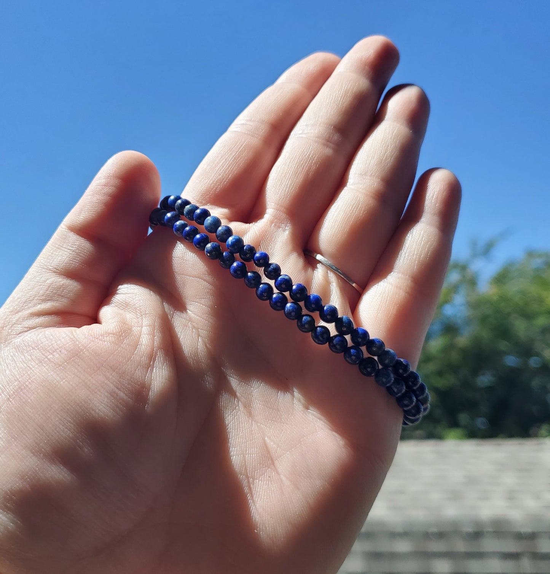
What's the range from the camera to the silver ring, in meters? 0.196 m
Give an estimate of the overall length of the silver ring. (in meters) 0.020 m
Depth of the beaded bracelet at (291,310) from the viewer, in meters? 0.182 m
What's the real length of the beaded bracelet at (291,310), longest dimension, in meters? 0.087 m
